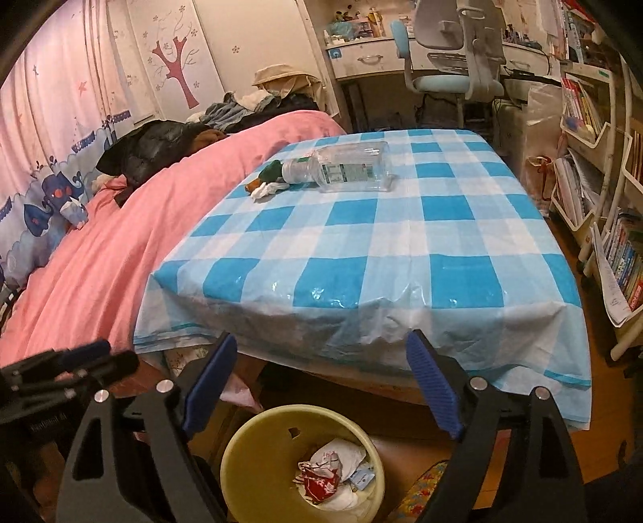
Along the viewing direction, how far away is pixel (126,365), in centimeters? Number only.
11.9

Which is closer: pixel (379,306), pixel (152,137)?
pixel (379,306)

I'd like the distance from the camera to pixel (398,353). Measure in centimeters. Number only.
18.0

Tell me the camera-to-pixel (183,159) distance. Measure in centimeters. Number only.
80.7

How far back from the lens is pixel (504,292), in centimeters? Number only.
14.4

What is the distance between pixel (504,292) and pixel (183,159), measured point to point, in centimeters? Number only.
106.1

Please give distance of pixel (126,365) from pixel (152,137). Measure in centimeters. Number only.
117.0

